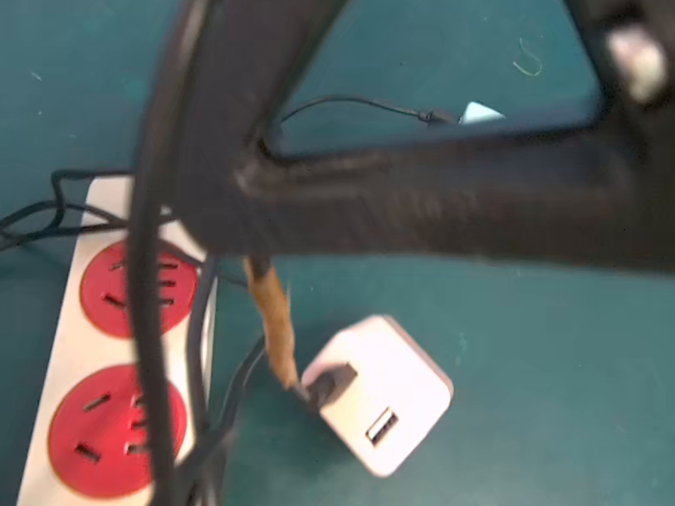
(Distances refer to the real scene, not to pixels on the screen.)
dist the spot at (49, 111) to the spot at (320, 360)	0.163 m
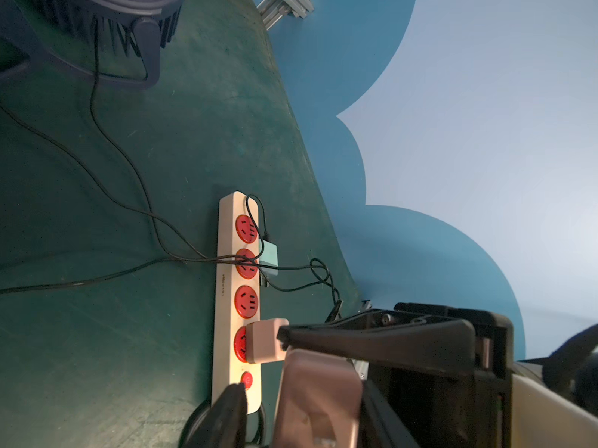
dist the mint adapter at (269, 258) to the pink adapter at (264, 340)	0.115 m
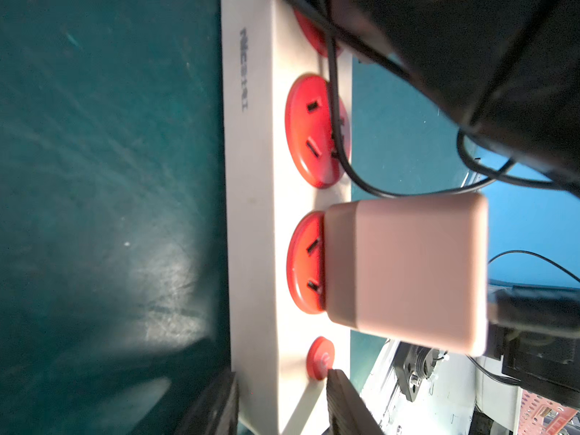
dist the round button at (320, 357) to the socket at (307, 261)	0.036 m
